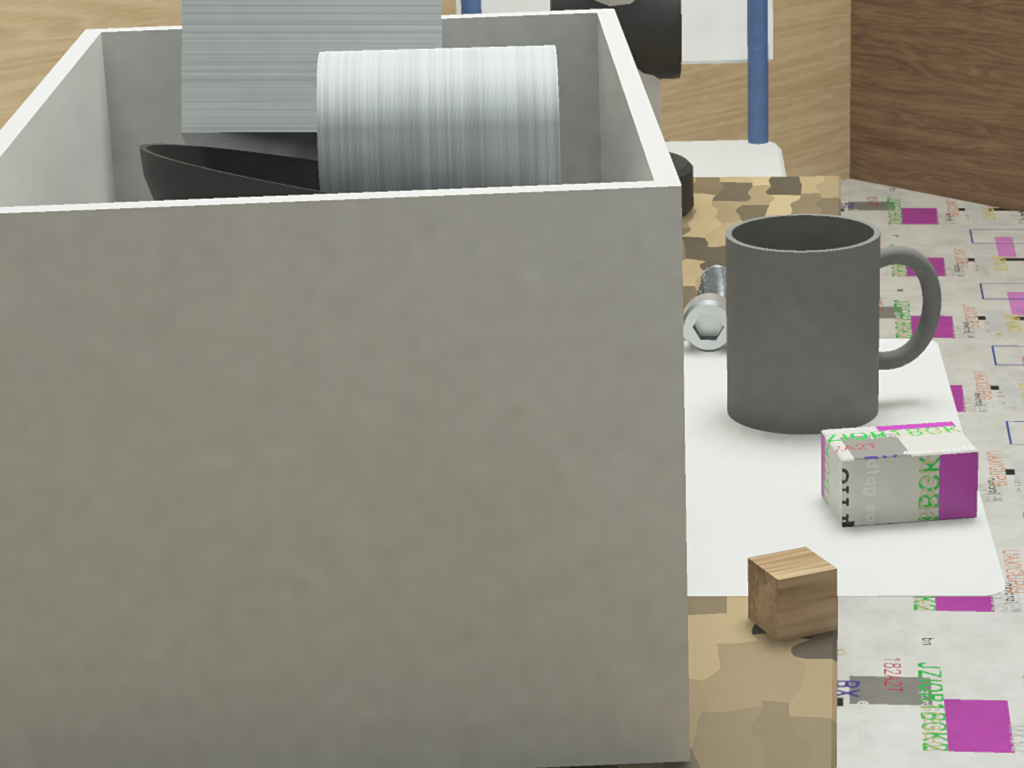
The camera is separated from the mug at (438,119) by 97.2 centimeters.
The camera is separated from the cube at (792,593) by 101.1 centimeters.
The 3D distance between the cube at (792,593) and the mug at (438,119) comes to 24.3 centimeters.
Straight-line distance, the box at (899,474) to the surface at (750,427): 15.5 centimeters.
